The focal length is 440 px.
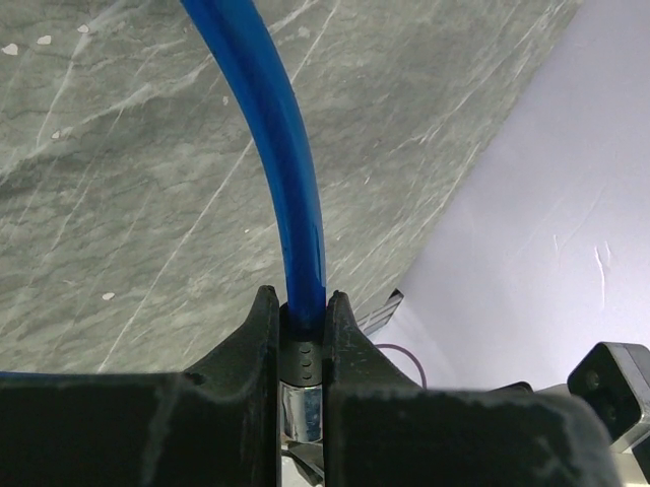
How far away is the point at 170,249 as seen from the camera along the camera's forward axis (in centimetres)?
26.5

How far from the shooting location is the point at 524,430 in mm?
32

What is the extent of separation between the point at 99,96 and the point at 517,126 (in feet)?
1.829

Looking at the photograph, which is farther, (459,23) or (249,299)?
(249,299)

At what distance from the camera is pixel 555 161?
57.2 cm

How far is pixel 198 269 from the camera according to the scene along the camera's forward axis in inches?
11.73

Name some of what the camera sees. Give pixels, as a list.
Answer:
- blue cable lock (291, 152)

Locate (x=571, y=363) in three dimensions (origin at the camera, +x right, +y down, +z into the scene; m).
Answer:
(0.348, 0.170, 0.609)

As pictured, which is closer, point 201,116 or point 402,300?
point 201,116

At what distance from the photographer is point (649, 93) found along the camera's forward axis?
1.627ft

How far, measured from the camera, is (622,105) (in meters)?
0.515

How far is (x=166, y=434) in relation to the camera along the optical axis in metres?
0.039

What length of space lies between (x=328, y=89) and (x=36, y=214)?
0.173 metres

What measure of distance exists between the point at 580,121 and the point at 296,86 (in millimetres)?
453

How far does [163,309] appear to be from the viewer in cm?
30.1

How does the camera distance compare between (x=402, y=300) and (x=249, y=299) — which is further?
(x=402, y=300)

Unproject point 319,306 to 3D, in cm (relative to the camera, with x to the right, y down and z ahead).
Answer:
(-0.1, 1.7, 12.1)

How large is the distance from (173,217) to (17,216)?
3.09 inches
